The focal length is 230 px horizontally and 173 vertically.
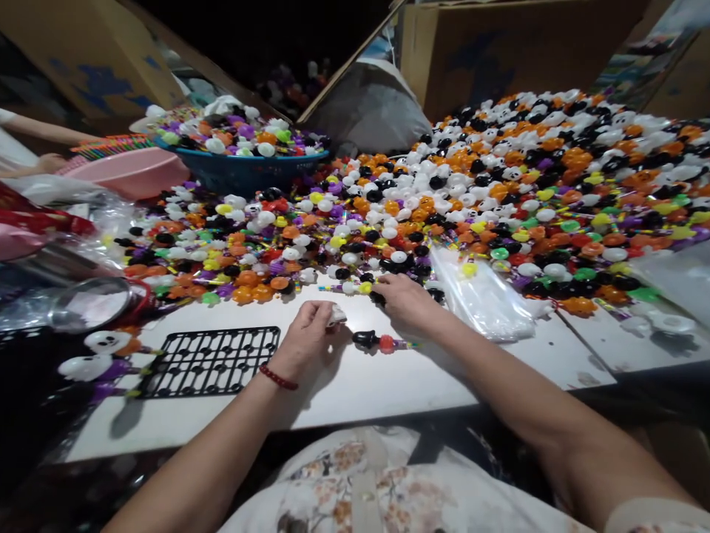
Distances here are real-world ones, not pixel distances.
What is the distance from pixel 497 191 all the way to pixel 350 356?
0.56 metres

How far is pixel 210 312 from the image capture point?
1.595ft

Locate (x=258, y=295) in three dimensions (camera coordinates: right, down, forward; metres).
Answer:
(-0.188, 0.076, 0.470)

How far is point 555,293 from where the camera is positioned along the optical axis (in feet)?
1.36

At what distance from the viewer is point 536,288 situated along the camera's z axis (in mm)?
427

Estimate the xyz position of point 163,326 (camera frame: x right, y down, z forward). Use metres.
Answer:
(-0.370, 0.155, 0.473)

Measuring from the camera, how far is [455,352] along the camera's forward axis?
0.988ft

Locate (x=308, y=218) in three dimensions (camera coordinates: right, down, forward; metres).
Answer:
(-0.091, -0.127, 0.480)

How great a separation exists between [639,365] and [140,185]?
1296mm

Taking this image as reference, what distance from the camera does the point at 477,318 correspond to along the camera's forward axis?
1.269ft

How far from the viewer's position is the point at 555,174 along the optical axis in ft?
1.67

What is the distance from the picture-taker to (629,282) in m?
0.38

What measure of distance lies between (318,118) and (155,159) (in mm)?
526

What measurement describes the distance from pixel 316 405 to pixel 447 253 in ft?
1.43

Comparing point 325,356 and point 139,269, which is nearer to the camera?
point 325,356

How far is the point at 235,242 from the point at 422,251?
0.38 m

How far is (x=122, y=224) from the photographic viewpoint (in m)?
0.64

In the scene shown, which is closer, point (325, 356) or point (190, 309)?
point (325, 356)

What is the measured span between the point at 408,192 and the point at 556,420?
21.71 inches

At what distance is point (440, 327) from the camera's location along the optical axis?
311mm
